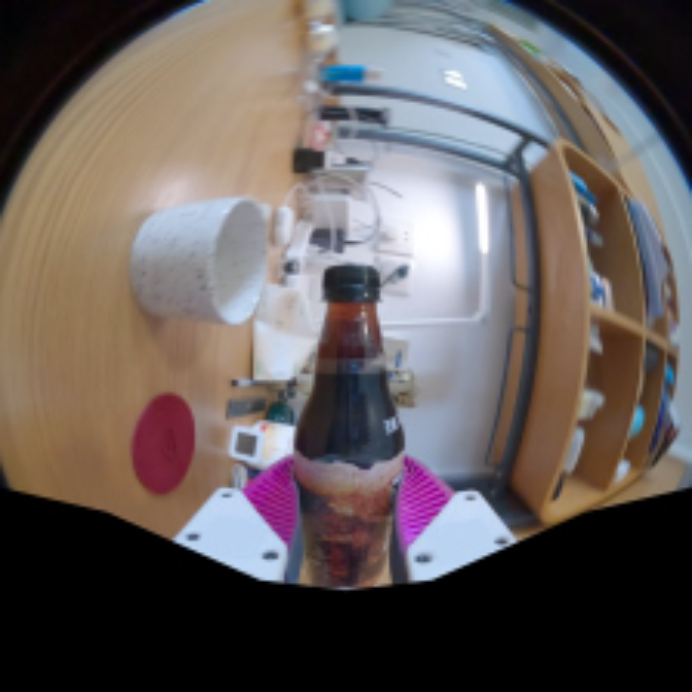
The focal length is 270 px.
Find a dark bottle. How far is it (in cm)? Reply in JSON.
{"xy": [347, 418], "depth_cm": 9.9}
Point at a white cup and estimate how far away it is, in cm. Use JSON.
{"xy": [205, 257], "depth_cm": 10.8}
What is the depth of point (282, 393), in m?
0.48
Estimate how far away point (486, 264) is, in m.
0.50
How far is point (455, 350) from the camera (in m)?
0.59
